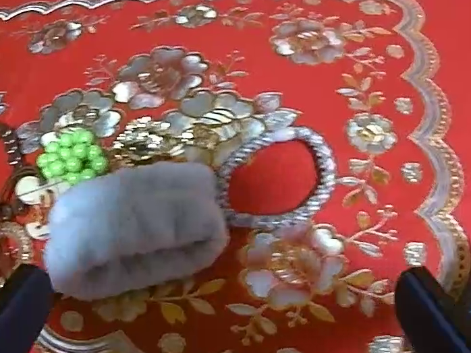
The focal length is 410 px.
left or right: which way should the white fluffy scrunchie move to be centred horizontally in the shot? right
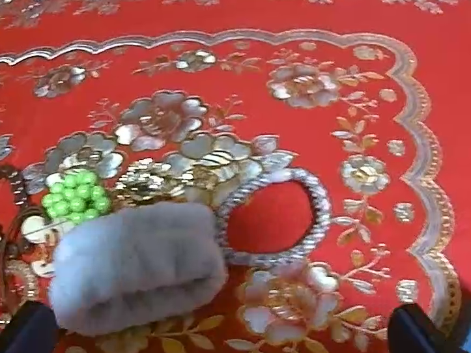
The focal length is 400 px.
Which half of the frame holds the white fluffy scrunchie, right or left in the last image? left
